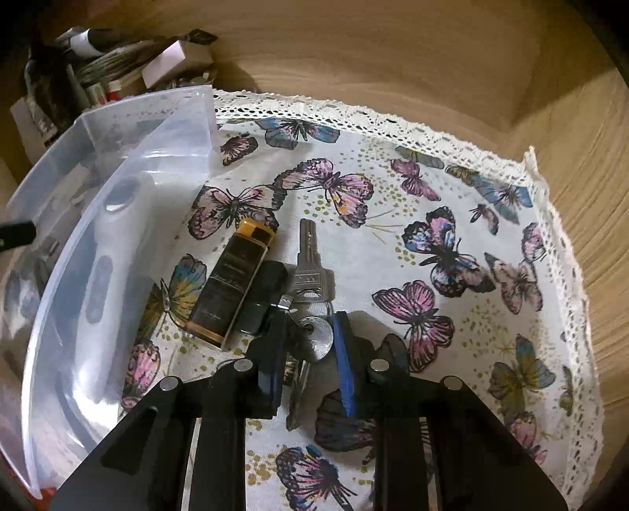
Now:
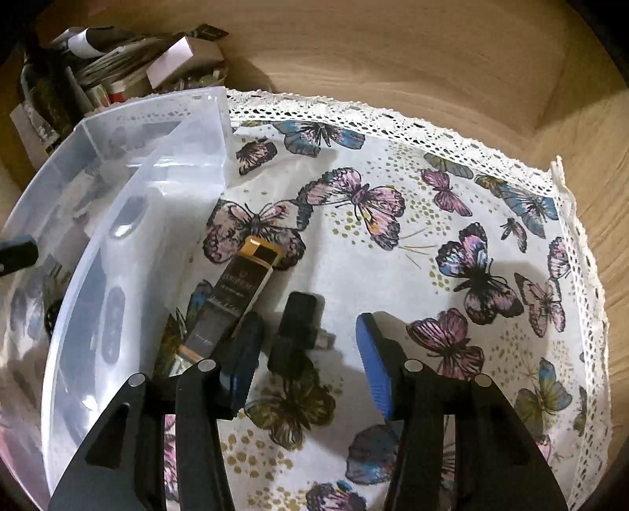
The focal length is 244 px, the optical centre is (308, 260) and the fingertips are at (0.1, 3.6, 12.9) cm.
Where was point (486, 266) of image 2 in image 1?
[454, 245]
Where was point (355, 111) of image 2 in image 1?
[331, 109]
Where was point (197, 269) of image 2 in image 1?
[182, 245]
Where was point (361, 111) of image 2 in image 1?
[336, 108]
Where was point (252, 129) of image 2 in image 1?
[236, 125]
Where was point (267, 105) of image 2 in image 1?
[250, 105]
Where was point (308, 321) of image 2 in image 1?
[279, 289]
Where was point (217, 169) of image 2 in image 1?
[203, 160]
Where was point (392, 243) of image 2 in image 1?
[360, 222]
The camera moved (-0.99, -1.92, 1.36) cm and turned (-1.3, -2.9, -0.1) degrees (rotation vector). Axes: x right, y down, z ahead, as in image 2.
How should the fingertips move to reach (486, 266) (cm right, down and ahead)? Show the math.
Match in image 1: (454, 245)
Lens distortion: too large to triangulate
Depth by eye ≈ 14.0 cm
Right of the camera ≈ 12.8 cm
Down from the camera ≈ 0.4 cm
From the fingertips = (right, down, depth) − fingertips = (12.8, 0.4, 14.0) − (0.1, 3.6, 12.9) = (12.7, -3.2, 1.1) cm
If I closed now, would that point be between the fingertips? no
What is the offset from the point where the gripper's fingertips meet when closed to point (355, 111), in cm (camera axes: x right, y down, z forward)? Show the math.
Match in image 1: (331, 109)
Lens distortion: too large to triangulate
Depth by eye ≈ 20.0 cm
Right of the camera ≈ 4.6 cm
Down from the camera ≈ -14.4 cm
From the fingertips = (right, down, depth) − fingertips = (4.6, -14.4, 20.0) − (0.1, 3.6, 12.9) = (4.5, -18.0, 7.1) cm
If I closed now, would that point be between the fingertips? no
